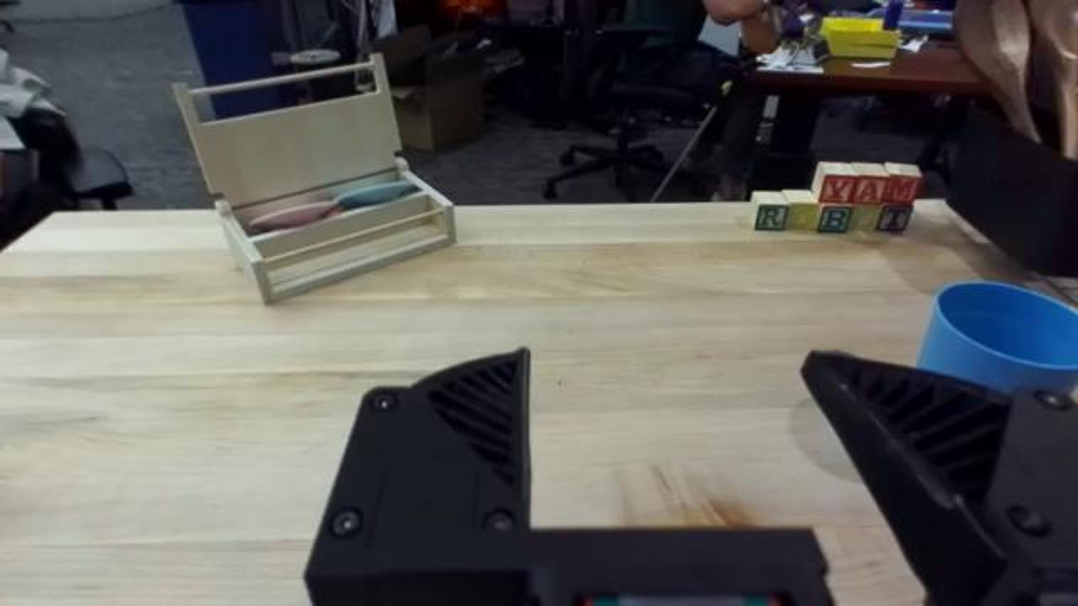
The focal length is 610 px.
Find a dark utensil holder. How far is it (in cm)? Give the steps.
Pixel: (1013, 196)
Edge pixels: (995, 243), (1050, 146)
Apparent size = √((1050 - 995)² + (243 - 146)²) = 112 px
Real size ≈ 8.6 cm
Distance from the camera = focal length · real size / apparent size = 610 · 8.6 / 112 = 46.8 cm
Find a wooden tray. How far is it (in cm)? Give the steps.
Pixel: (290, 157)
Edge pixels: (221, 196), (396, 134)
Apparent size = √((396 - 221)² + (196 - 134)²) = 186 px
Real size ≈ 17.7 cm
Distance from the camera = focal length · real size / apparent size = 610 · 17.7 / 186 = 58.0 cm
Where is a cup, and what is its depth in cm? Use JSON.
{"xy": [1001, 337], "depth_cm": 35.2}
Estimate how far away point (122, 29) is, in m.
5.371
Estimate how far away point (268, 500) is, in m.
0.356
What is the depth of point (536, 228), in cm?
62.6
